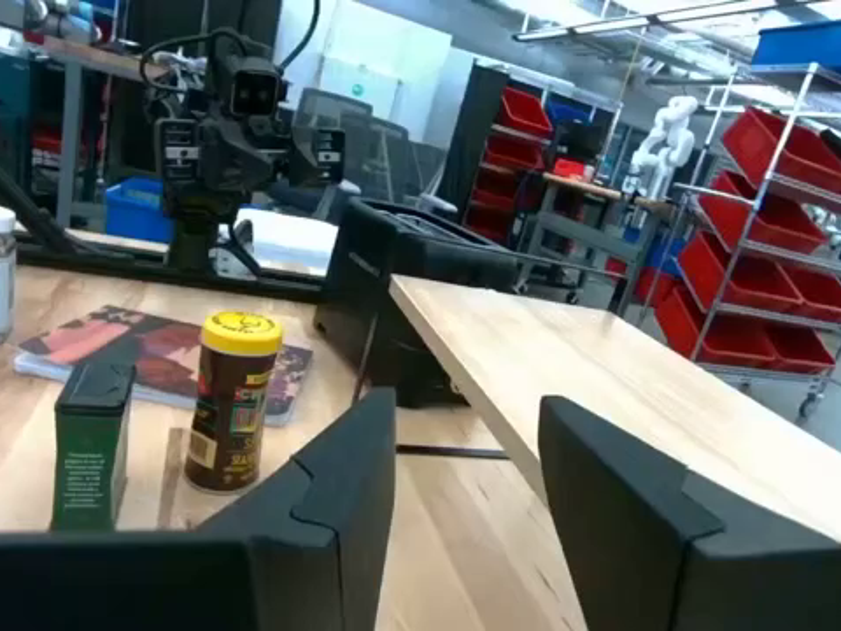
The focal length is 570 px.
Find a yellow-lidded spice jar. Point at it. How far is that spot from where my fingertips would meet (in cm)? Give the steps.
Where the fingertips would meet: pixel (474, 416), depth ≈ 10.9 cm
Yellow-lidded spice jar: pixel (242, 335), depth ≈ 33.5 cm
Forward = object depth - fingertip depth = 33.5 - 10.9 = 22.6 cm
Right of the fingertips ≈ -11.5 cm
Down from the fingertips ≈ -0.9 cm
Total distance = √(forward² + right² + down²) = √(22.6² + (-11.5)² + (-0.9)²) = 25.4 cm
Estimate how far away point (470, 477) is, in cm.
46.2
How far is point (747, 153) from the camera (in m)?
2.704
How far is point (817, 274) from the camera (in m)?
3.054
